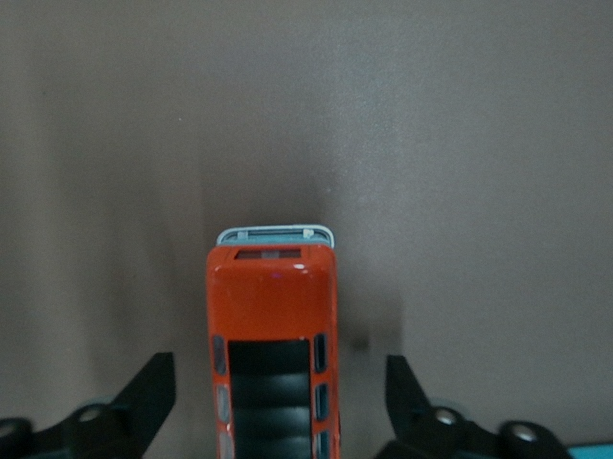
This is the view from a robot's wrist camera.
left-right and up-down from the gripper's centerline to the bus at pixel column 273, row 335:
1 millimetre to the left, 30 millimetres up
